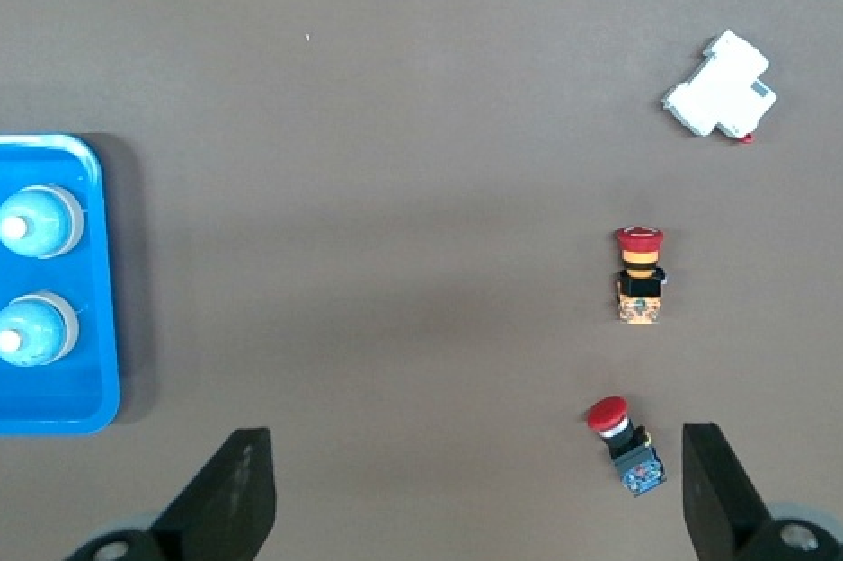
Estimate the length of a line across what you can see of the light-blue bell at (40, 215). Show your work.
Physical span ≈ 6.1 cm
Edges: (40, 186), (40, 258)
Span in the image = 258 − 186 = 72 px
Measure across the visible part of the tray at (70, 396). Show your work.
Physical span ≈ 26.4 cm
Edges: (32, 135), (32, 434)
Span in the image = 434 − 135 = 299 px
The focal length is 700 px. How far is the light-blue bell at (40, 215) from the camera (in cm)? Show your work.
Distance from the camera = focal length × physical span / span in the image = 700 × 6.1 / 72 = 59.3 cm
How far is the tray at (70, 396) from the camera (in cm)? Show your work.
Distance from the camera = focal length × physical span / span in the image = 700 × 26.4 / 299 = 61.8 cm
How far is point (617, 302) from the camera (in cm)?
60.4
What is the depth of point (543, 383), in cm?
61.4
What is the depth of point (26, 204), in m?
0.574
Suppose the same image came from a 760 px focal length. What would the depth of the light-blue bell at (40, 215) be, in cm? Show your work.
Distance from the camera = focal length × physical span / span in the image = 760 × 6.1 / 72 = 64.4 cm
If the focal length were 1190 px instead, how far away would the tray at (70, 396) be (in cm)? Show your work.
Distance from the camera = focal length × physical span / span in the image = 1190 × 26.4 / 299 = 105.1 cm
